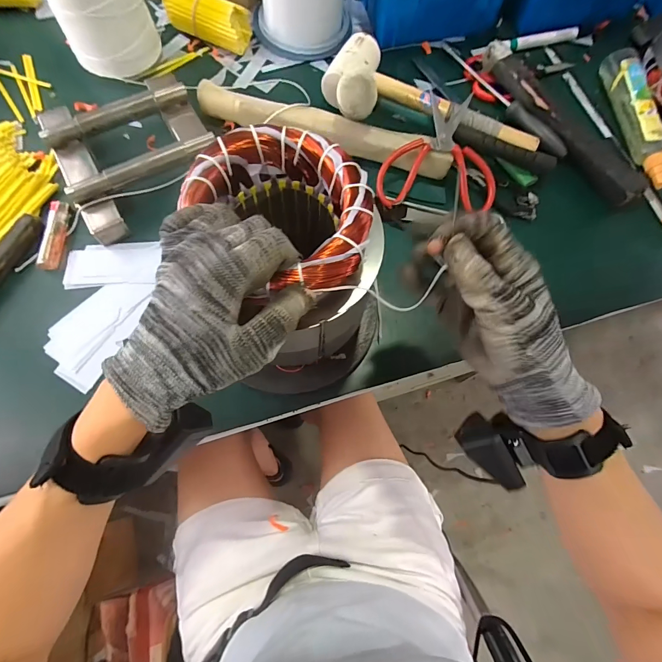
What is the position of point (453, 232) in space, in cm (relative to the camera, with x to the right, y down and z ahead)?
(7.8, -6.2, 22.9)

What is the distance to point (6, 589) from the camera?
0.190 m

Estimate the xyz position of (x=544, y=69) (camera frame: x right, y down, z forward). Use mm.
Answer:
(312, -381, 542)

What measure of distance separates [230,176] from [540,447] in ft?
0.972

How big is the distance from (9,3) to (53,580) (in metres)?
0.758

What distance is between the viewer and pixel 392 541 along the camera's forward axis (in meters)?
0.467

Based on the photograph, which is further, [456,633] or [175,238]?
[456,633]

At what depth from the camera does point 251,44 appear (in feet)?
1.781

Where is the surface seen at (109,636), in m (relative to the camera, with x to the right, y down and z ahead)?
(-0.302, 0.416, 0.467)

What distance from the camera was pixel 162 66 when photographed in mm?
518

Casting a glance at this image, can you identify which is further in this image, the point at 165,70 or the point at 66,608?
the point at 165,70

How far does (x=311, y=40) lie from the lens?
0.542 metres

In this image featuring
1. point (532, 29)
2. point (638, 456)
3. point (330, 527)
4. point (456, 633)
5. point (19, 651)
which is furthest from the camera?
point (638, 456)

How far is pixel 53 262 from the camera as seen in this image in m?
0.409

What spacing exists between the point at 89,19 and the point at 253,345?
523 mm

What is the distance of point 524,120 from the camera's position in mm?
496

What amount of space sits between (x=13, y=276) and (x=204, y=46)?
1.375ft

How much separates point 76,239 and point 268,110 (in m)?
0.283

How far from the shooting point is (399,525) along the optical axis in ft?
1.577

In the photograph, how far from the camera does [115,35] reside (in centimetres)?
46.6

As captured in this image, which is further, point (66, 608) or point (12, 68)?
point (12, 68)

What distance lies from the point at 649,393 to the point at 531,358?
127.4cm

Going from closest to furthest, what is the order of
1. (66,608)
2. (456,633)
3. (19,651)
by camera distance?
1. (19,651)
2. (66,608)
3. (456,633)
